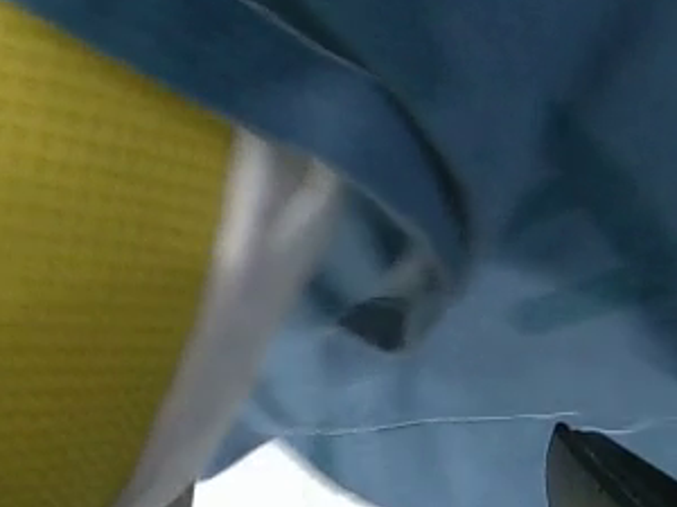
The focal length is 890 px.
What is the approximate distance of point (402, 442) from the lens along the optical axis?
0.780 ft

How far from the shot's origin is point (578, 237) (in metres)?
0.171

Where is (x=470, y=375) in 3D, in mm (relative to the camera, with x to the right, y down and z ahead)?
(30, 28, 201)

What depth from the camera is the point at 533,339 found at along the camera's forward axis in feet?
0.619

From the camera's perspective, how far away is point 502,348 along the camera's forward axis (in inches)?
7.61

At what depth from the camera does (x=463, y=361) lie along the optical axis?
0.198 meters

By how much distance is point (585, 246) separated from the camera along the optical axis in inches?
6.77

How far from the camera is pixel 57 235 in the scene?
7.3cm

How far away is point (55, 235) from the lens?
7.3cm

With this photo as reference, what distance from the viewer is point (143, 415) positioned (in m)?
0.081
